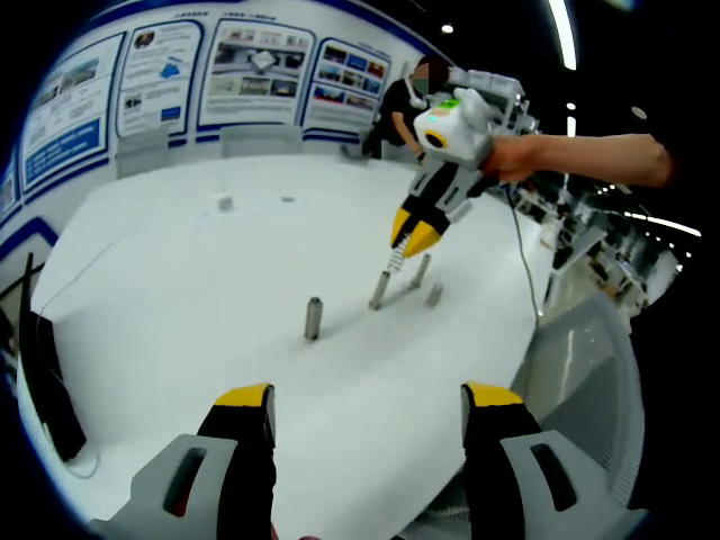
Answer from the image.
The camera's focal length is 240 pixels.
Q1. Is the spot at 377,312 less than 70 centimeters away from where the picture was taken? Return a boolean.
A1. True

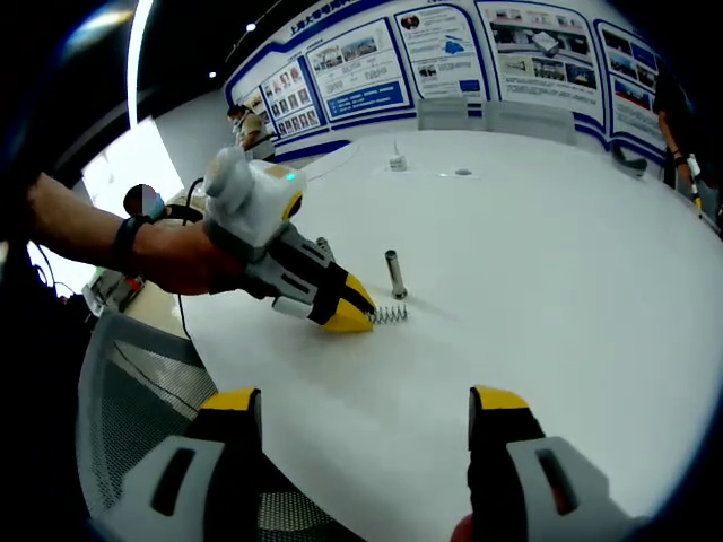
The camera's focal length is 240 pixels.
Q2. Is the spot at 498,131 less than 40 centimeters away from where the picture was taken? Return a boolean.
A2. False

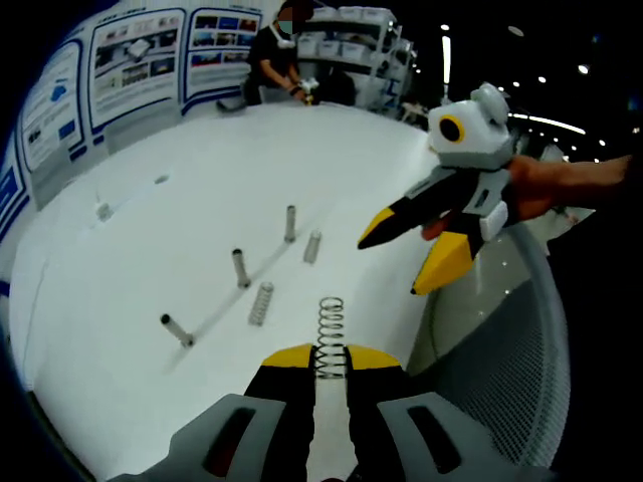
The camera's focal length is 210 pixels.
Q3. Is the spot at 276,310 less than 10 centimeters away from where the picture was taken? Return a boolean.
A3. False

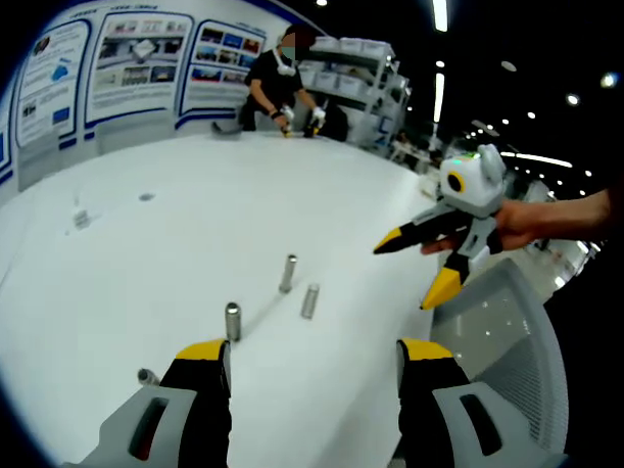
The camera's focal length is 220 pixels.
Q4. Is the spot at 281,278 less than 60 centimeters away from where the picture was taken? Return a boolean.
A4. True

